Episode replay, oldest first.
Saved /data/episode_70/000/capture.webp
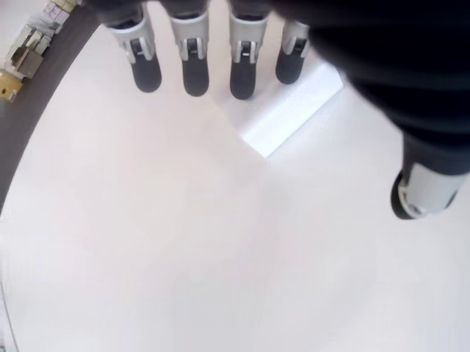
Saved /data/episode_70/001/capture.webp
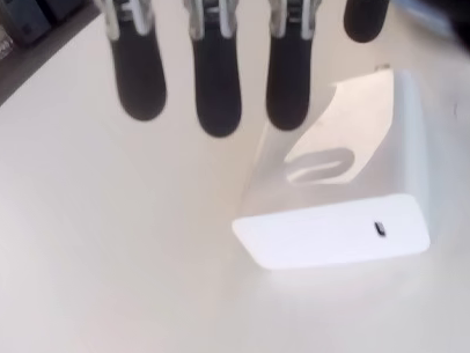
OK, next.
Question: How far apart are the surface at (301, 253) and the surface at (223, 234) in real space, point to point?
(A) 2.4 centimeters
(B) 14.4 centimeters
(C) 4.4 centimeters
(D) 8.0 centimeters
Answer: C

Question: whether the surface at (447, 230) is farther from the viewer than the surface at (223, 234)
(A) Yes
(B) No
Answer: B

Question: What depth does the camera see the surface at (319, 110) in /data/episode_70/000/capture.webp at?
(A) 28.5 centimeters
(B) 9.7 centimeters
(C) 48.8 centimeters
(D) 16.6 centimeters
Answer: D

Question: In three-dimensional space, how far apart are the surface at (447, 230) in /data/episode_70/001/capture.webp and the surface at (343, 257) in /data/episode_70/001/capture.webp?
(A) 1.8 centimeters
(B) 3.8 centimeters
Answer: B

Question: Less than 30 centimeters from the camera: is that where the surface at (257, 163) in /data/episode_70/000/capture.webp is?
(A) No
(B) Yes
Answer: B

